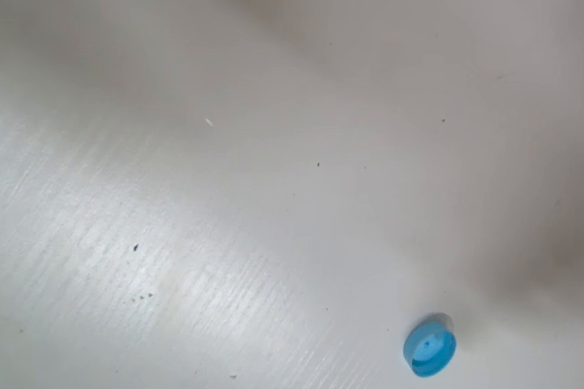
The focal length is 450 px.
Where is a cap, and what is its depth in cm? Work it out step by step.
Position in the image: (428, 346)
Opposite edges: (406, 362), (451, 332)
Size in pixels = √((451 - 406)² + (362 - 332)²) = 54 px
Real size ≈ 2.7 cm
Depth = focal length × real size / size in pixels = 450 × 2.7 / 54 = 22.5 cm
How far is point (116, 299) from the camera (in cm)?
16.0
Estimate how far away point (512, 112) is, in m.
0.201
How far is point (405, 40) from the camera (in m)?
0.170
